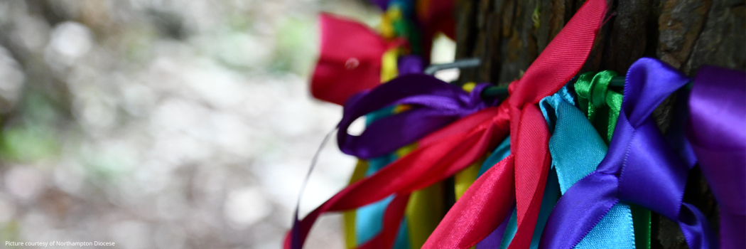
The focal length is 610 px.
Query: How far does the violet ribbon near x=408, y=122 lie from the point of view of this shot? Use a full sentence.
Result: Along the camera's viewing axis, the violet ribbon near x=408, y=122 is 0.345m out.
